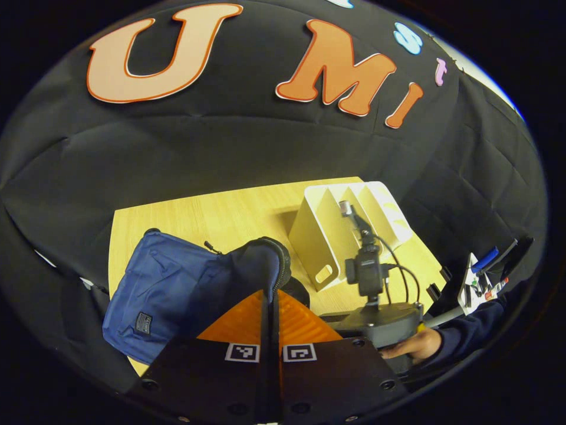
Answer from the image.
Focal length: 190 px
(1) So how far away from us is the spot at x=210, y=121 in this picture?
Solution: 39.6 centimeters
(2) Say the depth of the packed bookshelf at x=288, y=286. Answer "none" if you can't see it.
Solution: none
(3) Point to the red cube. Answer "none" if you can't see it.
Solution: none
